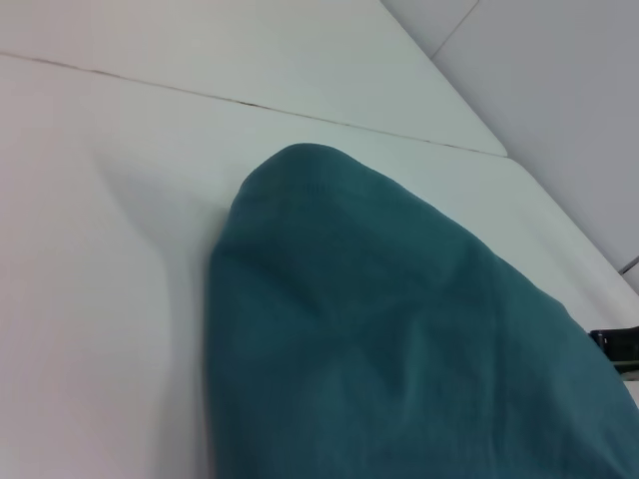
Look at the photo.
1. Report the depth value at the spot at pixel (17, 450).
17.7 centimeters.
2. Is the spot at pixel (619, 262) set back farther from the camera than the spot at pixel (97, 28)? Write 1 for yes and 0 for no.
1
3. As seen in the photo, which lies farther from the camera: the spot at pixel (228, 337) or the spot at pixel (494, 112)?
The spot at pixel (494, 112).
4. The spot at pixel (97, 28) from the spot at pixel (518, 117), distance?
58.9 centimeters.
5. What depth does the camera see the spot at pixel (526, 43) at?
78.9 centimeters.
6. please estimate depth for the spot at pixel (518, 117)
79.8 centimeters.
